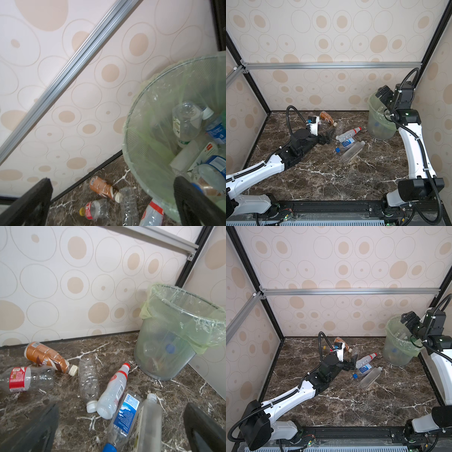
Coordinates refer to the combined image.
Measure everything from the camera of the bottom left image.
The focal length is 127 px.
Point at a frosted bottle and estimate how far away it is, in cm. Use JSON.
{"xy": [149, 421], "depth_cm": 32.9}
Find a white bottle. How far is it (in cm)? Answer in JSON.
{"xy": [113, 392], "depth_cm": 35.7}
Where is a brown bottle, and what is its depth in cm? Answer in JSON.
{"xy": [46, 356], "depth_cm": 39.5}
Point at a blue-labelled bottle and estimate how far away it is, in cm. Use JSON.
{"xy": [125, 414], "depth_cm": 32.4}
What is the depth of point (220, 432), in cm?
6.6
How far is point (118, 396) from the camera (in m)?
0.366
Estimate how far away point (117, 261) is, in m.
0.484
